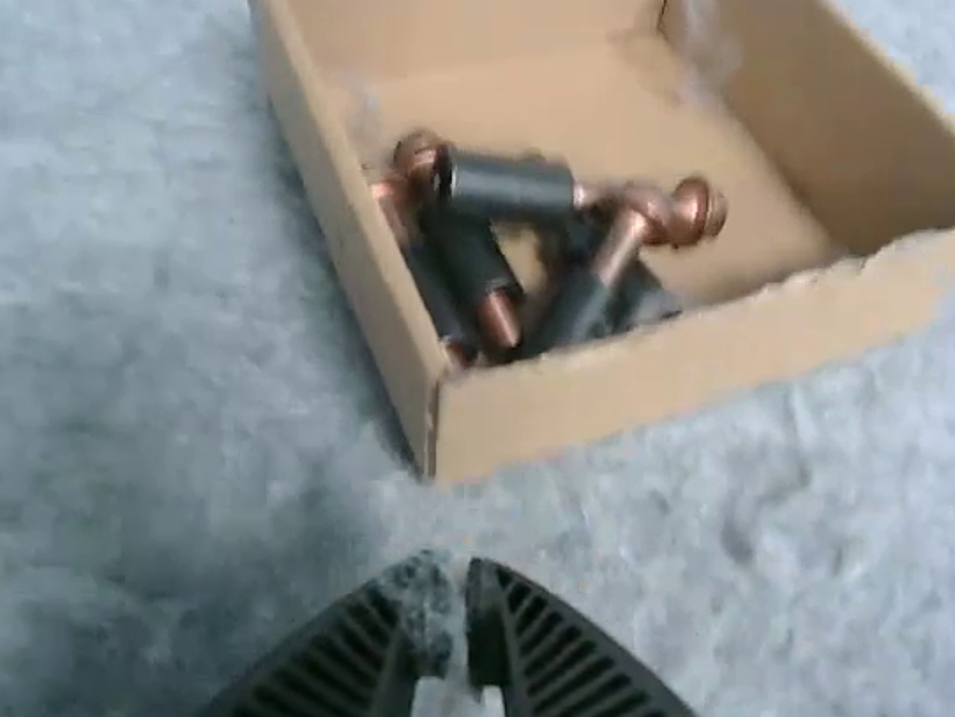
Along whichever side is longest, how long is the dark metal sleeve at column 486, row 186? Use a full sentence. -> Judging from the image, the dark metal sleeve at column 486, row 186 is about 37 mm long.
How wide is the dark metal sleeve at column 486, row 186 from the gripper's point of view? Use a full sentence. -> The breadth of the dark metal sleeve at column 486, row 186 is about 16 mm.
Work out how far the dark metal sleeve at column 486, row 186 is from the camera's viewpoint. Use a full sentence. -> The distance from the camera to the dark metal sleeve at column 486, row 186 is 200 mm.
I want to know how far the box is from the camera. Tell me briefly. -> The depth of the box is 238 mm.
